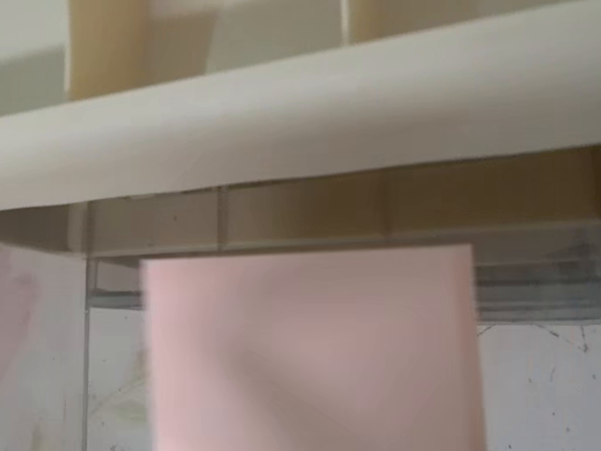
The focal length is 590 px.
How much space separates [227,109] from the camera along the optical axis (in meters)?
0.090

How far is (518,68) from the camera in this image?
3.01 inches

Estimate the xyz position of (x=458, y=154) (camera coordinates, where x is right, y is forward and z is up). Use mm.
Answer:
(25, 97, 11)

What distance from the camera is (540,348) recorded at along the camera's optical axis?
30.3 cm

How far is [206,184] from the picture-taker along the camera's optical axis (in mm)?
114

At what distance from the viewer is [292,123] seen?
9.0cm

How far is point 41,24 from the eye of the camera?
0.453ft

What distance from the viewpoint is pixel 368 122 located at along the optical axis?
0.088 m

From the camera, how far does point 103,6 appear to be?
112 millimetres

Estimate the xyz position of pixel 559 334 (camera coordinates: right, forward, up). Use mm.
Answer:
(124, 300, -49)

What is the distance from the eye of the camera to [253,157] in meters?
0.102
